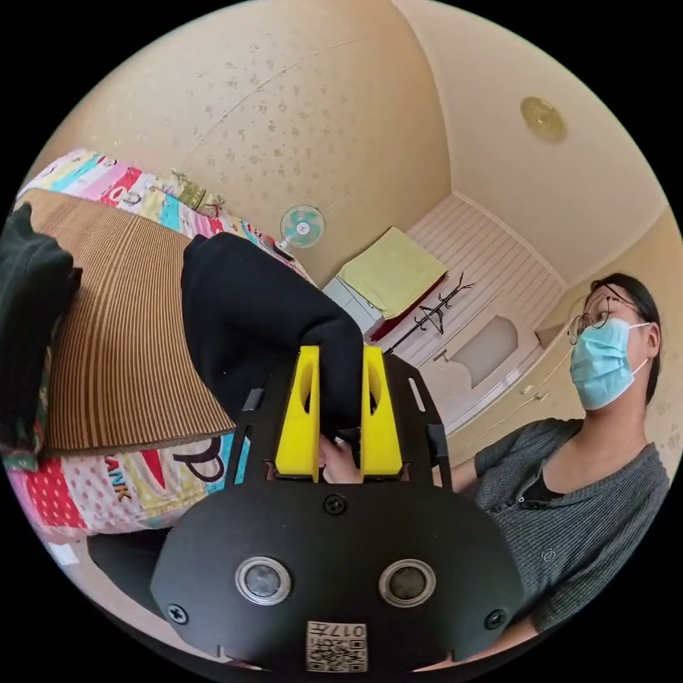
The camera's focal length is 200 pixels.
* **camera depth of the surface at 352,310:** 271.2 cm.
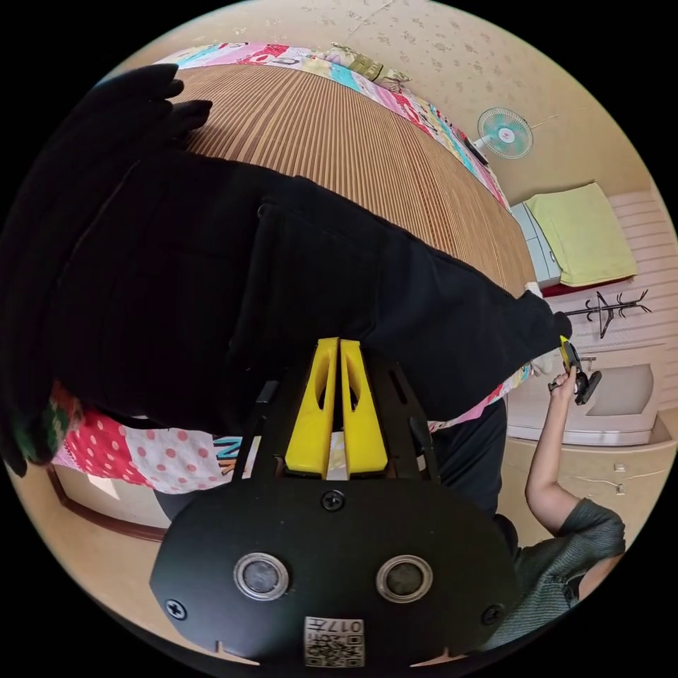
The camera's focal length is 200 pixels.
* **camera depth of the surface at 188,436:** 13.3 cm.
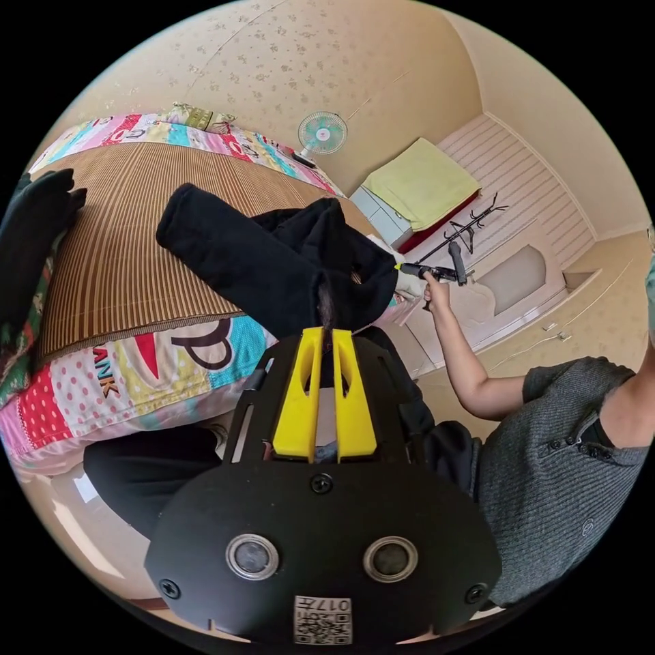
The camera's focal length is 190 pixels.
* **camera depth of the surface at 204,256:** 30.3 cm.
